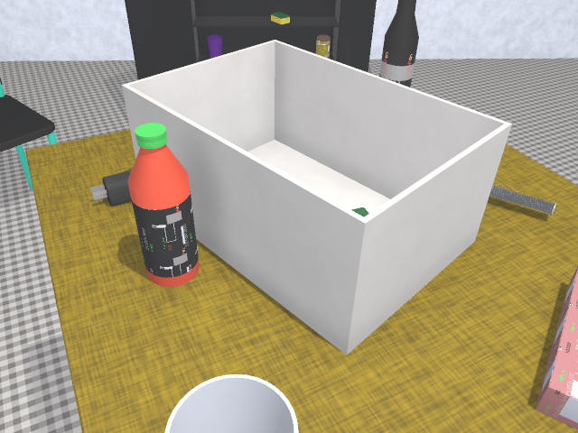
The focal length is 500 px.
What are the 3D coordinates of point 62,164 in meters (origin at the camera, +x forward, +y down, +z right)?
(0.788, -0.081, -0.355)

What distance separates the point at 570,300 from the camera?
20.68 inches

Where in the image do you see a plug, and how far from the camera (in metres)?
[114,188], 0.684 metres

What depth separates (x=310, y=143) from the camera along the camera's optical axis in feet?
2.623

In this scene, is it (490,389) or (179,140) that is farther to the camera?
(179,140)

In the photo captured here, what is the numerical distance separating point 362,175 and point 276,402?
1.436 feet

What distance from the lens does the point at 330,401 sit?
1.533 feet

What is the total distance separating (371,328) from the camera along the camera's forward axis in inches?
20.75

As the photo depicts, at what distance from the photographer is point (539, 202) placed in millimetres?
688

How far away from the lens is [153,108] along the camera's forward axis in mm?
584

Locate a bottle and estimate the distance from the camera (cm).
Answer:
(163,209), 51.5 cm

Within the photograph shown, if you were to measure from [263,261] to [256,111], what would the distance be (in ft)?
1.084

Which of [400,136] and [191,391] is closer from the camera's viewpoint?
[191,391]

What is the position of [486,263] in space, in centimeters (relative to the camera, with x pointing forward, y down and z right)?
(62.3, 5.9, 24.5)

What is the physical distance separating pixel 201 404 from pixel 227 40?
250.8 cm

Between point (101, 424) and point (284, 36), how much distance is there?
97.50 inches

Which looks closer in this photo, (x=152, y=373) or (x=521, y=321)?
(x=152, y=373)

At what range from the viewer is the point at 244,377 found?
0.380m

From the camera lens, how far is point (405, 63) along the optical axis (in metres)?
0.892
